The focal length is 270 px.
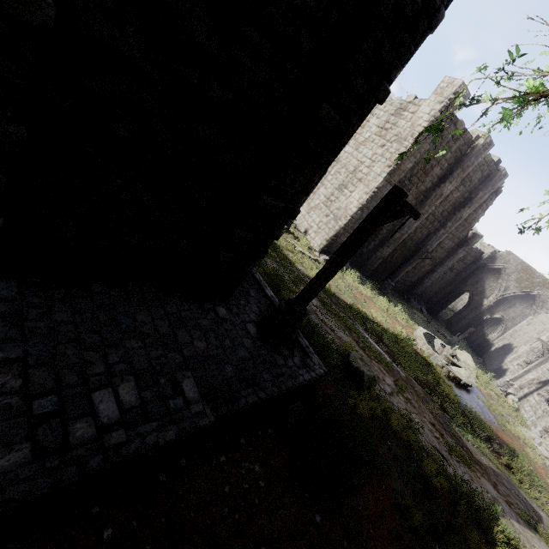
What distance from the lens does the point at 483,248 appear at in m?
28.7

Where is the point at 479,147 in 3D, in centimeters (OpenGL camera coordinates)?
(1344, 831, -1803)

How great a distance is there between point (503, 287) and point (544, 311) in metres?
4.18

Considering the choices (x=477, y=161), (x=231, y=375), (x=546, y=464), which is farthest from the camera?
(x=477, y=161)

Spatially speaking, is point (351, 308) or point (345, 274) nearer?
point (351, 308)

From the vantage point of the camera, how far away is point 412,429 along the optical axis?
9.33 m

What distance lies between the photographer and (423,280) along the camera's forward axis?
27.7m

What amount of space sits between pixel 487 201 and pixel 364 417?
23303 millimetres

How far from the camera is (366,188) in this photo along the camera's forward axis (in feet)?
58.9

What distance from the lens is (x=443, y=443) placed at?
980 cm

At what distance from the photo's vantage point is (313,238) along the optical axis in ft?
68.6

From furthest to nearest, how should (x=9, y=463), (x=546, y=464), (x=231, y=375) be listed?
(x=546, y=464), (x=231, y=375), (x=9, y=463)

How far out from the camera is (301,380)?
6.82 m

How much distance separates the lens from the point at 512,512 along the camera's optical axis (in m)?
8.94

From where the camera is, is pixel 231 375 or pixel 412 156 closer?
pixel 231 375

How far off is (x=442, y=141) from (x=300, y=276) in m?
12.9

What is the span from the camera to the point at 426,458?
8672 mm

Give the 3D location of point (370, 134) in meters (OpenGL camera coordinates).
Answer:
(6.70, 9.82, -19.22)

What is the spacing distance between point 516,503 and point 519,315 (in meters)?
26.2

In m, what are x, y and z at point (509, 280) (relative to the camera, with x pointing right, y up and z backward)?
(24.27, -0.67, -28.39)

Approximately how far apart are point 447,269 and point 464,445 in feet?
71.3

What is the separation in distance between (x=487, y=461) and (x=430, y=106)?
57.7ft
